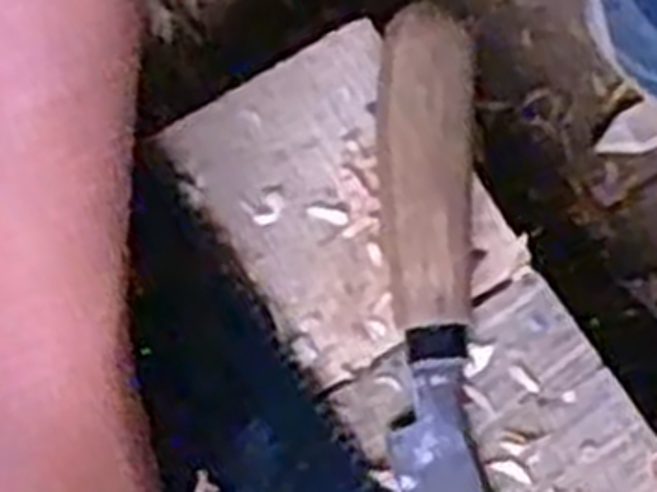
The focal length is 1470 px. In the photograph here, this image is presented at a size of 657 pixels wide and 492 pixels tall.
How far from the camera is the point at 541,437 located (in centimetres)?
40.2

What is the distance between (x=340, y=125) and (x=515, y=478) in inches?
4.41

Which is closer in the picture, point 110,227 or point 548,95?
point 110,227

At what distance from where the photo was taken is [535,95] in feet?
1.78

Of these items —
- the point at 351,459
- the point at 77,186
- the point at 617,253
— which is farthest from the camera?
the point at 617,253

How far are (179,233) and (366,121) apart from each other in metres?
0.06

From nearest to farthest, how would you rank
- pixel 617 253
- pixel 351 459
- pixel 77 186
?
pixel 77 186, pixel 351 459, pixel 617 253

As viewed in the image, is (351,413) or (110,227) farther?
(351,413)

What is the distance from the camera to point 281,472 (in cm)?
38.9

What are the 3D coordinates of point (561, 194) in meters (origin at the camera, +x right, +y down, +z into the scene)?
(0.084, -0.019, 0.530)

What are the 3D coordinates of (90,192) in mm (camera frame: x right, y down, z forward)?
(-48, -11, 295)

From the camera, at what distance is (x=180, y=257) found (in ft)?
1.34

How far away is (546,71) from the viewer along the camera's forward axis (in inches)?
21.60

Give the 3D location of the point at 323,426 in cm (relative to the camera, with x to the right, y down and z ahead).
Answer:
(-0.1, 4.9, 39.6)

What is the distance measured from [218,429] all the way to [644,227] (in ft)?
0.68

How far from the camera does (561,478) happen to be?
1.313 feet

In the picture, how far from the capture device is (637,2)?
0.50 metres

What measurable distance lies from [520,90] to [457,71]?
14.9 cm

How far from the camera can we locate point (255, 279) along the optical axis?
1.342 ft

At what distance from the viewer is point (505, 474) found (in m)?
0.40

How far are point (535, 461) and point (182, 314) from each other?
0.344ft

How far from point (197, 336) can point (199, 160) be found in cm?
5.1
